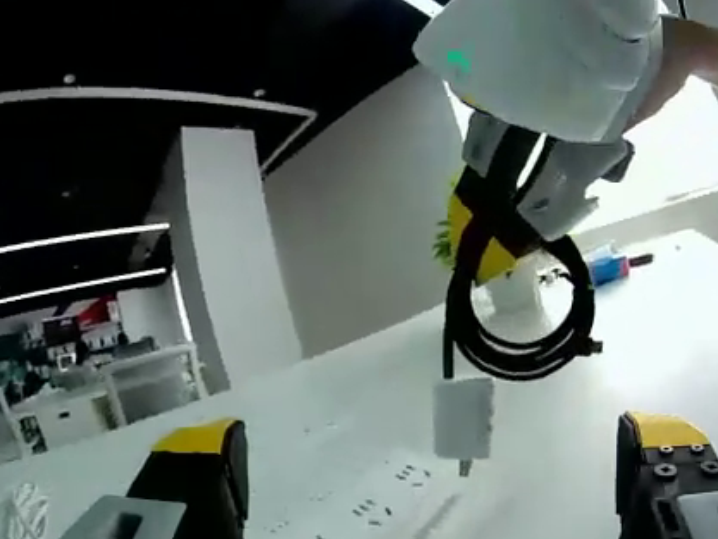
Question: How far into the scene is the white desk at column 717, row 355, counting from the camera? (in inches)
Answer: The white desk at column 717, row 355 sits about 8.6 inches away.

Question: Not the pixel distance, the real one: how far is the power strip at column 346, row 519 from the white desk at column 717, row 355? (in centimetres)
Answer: About 36.4 centimetres.

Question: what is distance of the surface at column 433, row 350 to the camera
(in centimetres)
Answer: It's 71.1 centimetres away.

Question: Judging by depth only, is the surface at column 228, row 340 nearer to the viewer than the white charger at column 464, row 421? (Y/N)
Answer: N.

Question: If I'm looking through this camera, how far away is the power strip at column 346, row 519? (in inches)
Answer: 7.6 inches from the camera.

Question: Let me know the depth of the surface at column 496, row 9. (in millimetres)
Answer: Roughly 81 millimetres.

